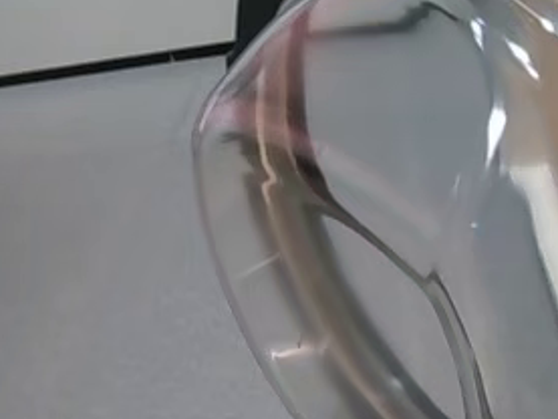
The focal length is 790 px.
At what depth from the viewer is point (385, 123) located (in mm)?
319

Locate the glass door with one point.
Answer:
(490, 230)

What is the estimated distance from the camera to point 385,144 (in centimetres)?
32.4

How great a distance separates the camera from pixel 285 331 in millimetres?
416

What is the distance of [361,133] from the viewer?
1.099 ft

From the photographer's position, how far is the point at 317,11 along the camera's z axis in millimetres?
334

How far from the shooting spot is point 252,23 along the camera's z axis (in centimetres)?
41.9

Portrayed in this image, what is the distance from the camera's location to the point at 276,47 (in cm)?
35.3

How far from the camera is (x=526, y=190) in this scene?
26.6 centimetres

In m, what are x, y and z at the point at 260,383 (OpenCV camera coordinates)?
(-0.021, 0.201, 0.904)

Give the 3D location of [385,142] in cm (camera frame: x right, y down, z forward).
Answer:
(4.3, -2.7, 32.3)

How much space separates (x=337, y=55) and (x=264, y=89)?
4.8cm
